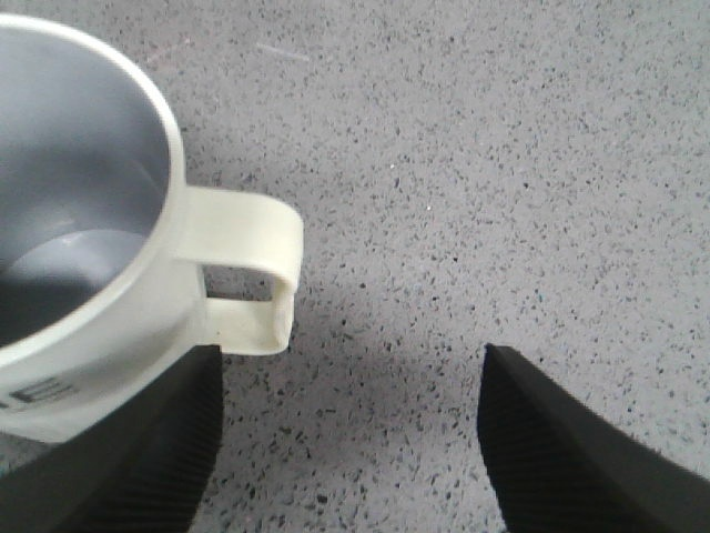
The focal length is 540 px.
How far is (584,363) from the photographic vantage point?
0.21 meters

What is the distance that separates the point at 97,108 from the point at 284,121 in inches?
4.38

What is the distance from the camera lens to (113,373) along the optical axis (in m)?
0.12

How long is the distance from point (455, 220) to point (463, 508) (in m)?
0.11

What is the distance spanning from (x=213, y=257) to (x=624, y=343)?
175 mm

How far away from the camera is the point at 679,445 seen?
20.4cm

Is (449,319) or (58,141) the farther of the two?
(449,319)

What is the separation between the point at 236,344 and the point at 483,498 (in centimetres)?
9.8

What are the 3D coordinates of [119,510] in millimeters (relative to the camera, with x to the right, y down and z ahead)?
(-28, 31, 67)

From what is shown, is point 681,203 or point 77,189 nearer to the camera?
point 77,189

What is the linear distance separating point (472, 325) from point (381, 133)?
9.5 cm

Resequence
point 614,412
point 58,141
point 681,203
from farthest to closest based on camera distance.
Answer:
point 681,203, point 614,412, point 58,141

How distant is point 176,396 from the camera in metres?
0.09

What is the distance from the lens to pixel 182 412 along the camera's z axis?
0.09 m

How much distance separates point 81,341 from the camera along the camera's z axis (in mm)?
102

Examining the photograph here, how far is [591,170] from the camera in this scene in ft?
0.84

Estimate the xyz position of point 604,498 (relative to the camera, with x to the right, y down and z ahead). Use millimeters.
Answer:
(30, 29, 66)

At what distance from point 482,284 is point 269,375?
9.2 centimetres

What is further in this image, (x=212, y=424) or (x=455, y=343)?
(x=455, y=343)

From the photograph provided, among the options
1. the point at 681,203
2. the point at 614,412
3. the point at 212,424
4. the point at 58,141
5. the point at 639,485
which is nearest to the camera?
the point at 639,485

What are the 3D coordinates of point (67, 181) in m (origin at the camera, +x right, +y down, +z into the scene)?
(-0.091, -0.023, 0.176)

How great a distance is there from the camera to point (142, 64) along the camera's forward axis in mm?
245

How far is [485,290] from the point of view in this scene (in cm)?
22.1
